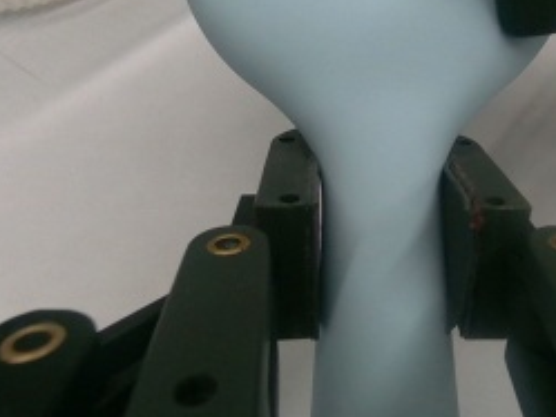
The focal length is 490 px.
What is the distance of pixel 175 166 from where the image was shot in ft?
0.622

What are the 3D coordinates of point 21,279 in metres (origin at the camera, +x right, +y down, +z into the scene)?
(-0.081, 0.023, 0.168)

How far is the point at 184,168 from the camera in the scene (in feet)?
0.618

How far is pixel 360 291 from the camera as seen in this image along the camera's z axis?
0.089 meters

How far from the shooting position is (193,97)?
8.17 inches

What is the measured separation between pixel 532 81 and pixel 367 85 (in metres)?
0.169

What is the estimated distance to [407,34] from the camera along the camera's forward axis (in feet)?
0.236

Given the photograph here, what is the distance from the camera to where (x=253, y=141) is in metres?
0.194

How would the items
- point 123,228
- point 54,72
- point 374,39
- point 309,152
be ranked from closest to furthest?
point 374,39
point 309,152
point 123,228
point 54,72

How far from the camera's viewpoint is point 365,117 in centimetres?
7.9

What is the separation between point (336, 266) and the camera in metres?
0.092

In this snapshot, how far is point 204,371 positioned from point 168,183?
136 mm

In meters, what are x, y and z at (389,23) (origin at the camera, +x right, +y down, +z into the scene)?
(0.017, -0.028, 0.072)

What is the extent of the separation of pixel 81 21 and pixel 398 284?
0.690ft

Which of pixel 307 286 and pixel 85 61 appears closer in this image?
pixel 307 286

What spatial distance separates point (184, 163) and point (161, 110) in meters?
0.030

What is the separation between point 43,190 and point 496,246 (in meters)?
0.163

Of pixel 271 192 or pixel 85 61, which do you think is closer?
pixel 271 192

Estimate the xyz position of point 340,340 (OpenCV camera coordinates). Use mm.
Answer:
(12, 24, 90)

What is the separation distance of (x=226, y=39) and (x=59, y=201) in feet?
0.418

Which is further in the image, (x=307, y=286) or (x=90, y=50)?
(x=90, y=50)

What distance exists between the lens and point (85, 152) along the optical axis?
0.195 m

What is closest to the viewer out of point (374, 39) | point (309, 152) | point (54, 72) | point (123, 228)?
point (374, 39)
